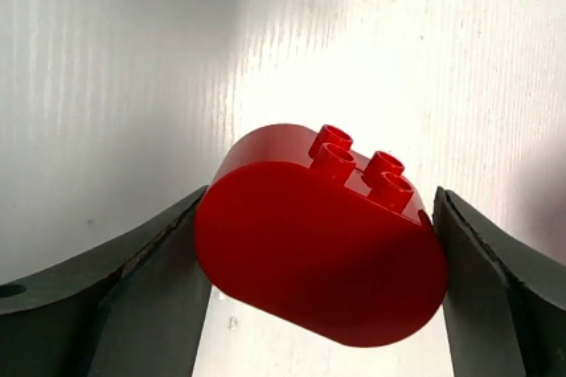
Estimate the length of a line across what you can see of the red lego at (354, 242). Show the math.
Real size: about 5.9 cm
Opposite edges: (213, 182), (446, 282)
Apparent size = sqrt((446 - 213)^2 + (282 - 182)^2) = 254 px
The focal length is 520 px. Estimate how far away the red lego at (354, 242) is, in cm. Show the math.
Depth = focal length * real size / apparent size = 520 * 5.9 / 254 = 12.1 cm
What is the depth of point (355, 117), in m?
0.270
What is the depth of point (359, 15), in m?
0.269
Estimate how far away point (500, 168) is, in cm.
30.9
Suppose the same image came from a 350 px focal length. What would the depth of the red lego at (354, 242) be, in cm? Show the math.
Depth = focal length * real size / apparent size = 350 * 5.9 / 254 = 8.1 cm
